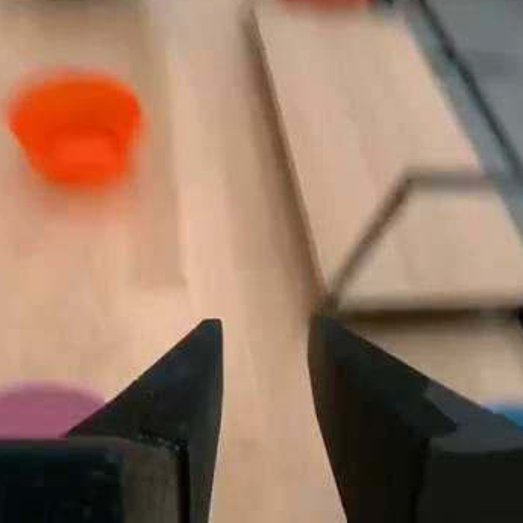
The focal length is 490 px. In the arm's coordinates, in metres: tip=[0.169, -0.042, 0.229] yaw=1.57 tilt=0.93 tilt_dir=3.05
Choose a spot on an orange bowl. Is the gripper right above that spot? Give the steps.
Orange bowl: pixel (73, 112)
Spot straight below the gripper: (186, 484)
Gap right in the image ~ -0.119 m
Gap up in the image ~ 0.310 m
Image right, in the arm's axes = (cos(yaw), sin(yaw)) = (cos(1.57), sin(1.57)) = (0.001, 1.000)
Image up, in the arm's axes = (-sin(yaw), cos(yaw)) = (-1.000, 0.001)
Move = gap right * image right + gap up * image up = -0.119 * (0.001, 1.000) + 0.310 * (-1.000, 0.001) = (-0.310, -0.119) m
New position = tip + move = (0.169, -0.042) + (-0.310, -0.119) = (-0.141, -0.161) m
Length of the move = sqrt((-0.310)**2 + (-0.119)**2) = 0.332 m
Lined up (within 0.02 m)? 0.332 >= 0.02, so no
